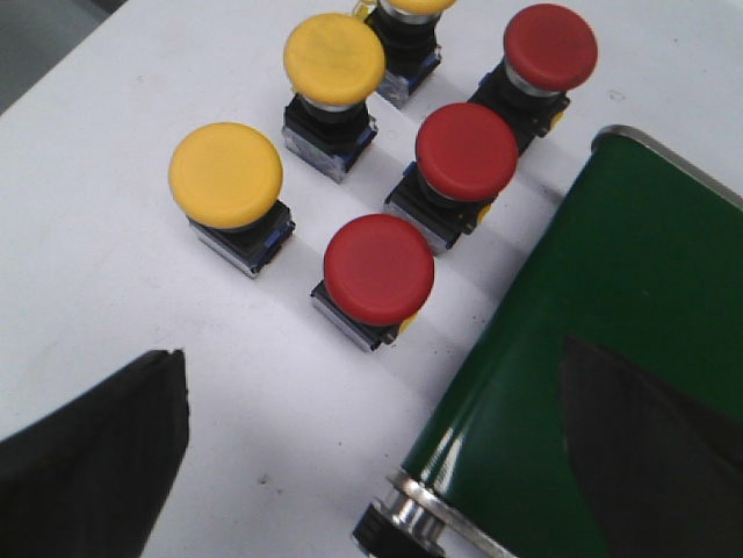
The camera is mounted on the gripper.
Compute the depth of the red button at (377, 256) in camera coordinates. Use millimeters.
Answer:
192 millimeters.
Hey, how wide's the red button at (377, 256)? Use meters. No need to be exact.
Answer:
0.04 meters.
